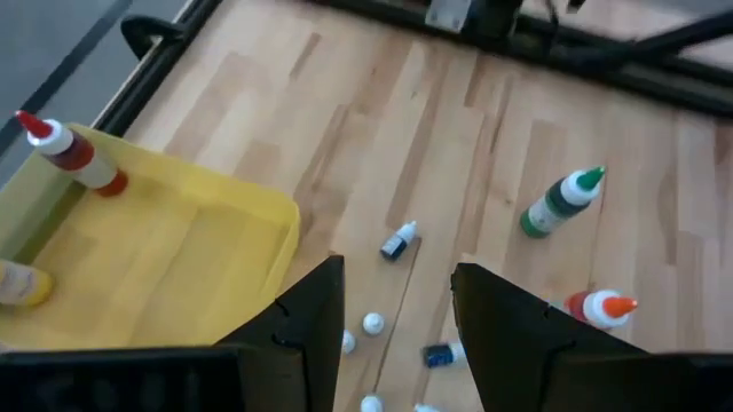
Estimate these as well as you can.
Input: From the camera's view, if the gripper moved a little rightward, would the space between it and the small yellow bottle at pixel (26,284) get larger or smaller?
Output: larger
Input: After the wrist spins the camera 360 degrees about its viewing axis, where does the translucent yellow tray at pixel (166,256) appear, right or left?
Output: left
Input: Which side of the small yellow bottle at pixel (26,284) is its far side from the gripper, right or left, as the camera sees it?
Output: left
